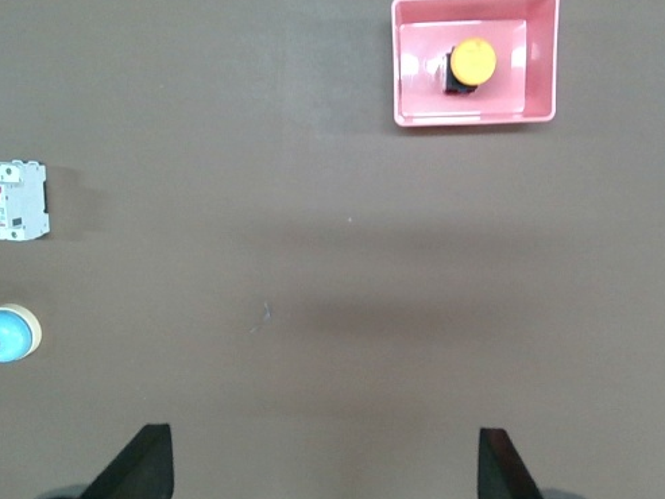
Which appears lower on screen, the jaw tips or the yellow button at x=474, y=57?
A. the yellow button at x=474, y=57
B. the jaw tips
B. the jaw tips
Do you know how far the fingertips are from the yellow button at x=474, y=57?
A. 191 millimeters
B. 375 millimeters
B. 375 millimeters
